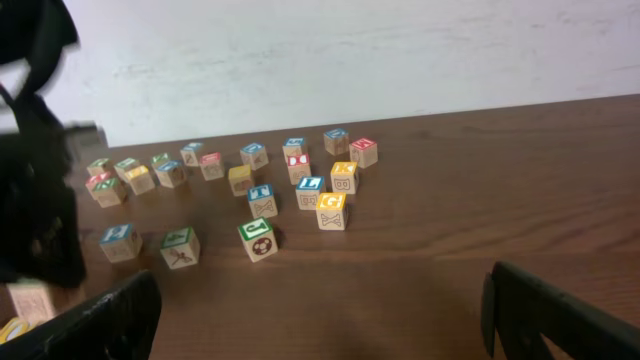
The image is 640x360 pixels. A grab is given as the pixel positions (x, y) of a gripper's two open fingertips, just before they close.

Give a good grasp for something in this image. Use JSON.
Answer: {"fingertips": [[314, 211], [352, 227]]}

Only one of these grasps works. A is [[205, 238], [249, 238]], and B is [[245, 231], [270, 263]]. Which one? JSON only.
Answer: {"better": "B", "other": "finger_hits_object"}

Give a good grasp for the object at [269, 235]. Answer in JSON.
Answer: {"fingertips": [[236, 255], [282, 235]]}

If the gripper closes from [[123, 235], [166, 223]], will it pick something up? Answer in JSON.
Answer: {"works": false, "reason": "misses"}

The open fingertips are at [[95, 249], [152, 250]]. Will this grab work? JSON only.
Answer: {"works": true}

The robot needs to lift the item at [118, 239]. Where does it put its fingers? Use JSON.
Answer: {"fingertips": [[102, 253], [147, 243]]}

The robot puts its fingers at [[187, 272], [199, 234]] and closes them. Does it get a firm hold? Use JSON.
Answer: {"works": true}

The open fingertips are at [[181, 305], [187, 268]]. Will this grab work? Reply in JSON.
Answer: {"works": false, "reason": "misses"}

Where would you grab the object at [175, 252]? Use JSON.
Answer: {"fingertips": [[156, 271], [203, 234]]}

